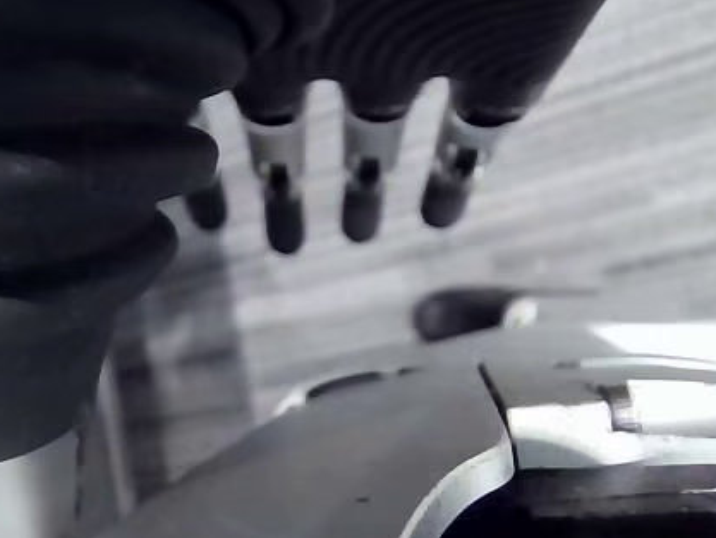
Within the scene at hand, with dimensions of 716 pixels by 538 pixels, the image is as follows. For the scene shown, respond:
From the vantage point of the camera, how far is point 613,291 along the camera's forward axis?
515 mm

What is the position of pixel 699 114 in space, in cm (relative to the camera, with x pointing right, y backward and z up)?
(31.7, -50.7, 14.3)

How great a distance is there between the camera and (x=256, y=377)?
609 millimetres

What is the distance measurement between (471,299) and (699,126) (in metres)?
0.262

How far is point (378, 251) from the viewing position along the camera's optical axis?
58.0cm

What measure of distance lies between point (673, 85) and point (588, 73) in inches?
3.03

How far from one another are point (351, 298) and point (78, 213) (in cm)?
53.8

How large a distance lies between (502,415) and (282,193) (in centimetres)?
9.5

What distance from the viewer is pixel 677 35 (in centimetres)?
51.7

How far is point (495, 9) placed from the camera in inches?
2.97

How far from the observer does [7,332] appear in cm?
4.9

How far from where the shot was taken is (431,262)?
563mm

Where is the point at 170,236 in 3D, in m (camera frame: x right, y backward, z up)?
(-0.024, -0.064, 0.004)

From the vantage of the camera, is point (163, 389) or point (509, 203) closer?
point (509, 203)

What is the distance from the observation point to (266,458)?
78 mm

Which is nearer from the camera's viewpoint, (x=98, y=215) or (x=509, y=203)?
(x=98, y=215)

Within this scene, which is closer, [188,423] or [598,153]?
[598,153]

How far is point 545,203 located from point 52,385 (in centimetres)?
53.3

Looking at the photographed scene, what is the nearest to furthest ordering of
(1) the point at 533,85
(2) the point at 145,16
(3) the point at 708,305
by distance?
(2) the point at 145,16, (1) the point at 533,85, (3) the point at 708,305

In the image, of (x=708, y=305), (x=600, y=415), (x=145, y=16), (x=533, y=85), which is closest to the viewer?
(x=145, y=16)

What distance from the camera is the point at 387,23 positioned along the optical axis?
0.249 ft

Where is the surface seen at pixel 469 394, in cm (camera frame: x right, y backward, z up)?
(1.5, -7.3, -1.8)

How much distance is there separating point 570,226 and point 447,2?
1.626ft
